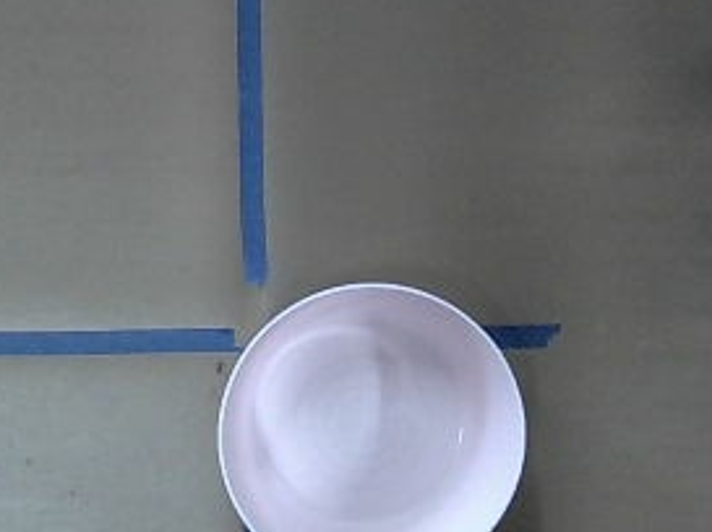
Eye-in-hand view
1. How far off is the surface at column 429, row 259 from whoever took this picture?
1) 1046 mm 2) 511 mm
2)
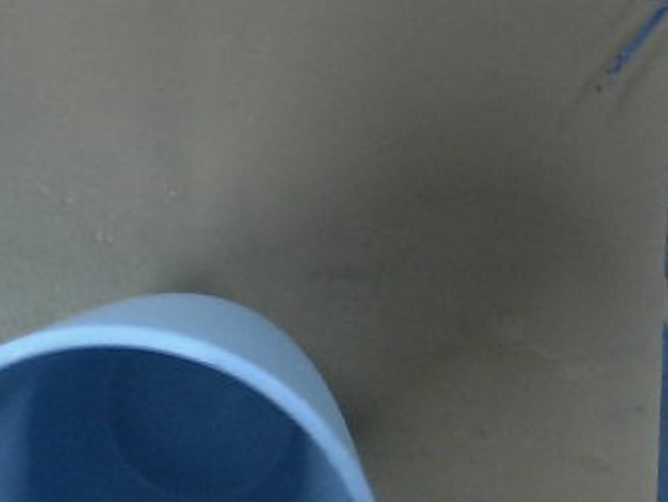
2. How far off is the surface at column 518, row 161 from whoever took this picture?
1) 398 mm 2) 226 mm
2)
